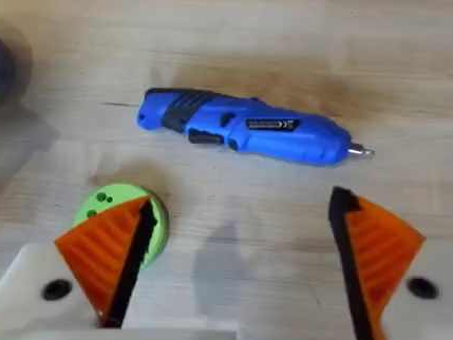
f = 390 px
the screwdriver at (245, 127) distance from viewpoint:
36 cm
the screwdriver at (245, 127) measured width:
5 cm
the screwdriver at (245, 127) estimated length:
22 cm
